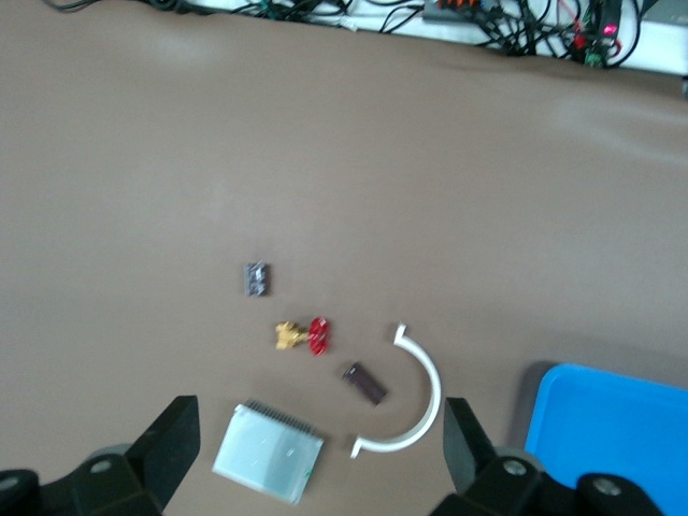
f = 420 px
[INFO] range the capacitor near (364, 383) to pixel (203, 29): 22.4in.
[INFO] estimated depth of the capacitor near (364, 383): 22.9in.
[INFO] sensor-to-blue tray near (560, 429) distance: 23.3in.
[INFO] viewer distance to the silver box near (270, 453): 22.7in.
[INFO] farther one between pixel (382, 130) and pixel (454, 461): Pixel (382, 130).
